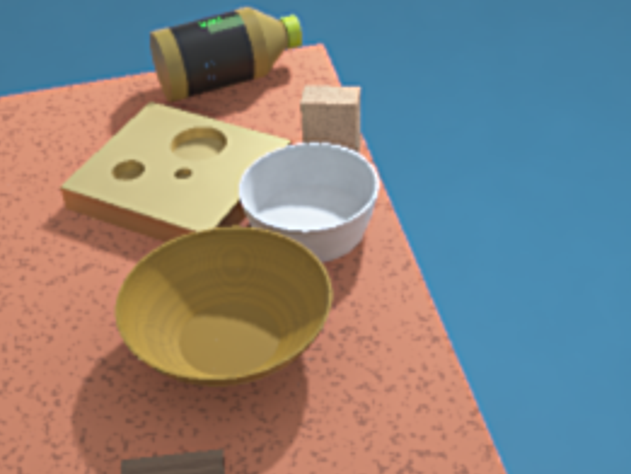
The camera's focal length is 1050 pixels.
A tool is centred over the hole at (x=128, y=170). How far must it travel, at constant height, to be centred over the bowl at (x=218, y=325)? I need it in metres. 0.202
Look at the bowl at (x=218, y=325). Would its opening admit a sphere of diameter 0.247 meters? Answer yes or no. no
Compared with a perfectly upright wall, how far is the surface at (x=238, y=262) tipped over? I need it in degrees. 44
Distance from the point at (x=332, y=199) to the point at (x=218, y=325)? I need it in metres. 0.160
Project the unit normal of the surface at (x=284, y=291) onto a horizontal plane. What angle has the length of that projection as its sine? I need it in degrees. 41
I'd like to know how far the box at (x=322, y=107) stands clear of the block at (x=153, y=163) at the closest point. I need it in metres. 0.010
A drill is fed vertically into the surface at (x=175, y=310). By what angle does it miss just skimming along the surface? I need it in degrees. 52
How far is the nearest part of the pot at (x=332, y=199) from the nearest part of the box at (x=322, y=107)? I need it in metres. 0.031
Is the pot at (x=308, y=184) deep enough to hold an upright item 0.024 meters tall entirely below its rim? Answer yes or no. yes
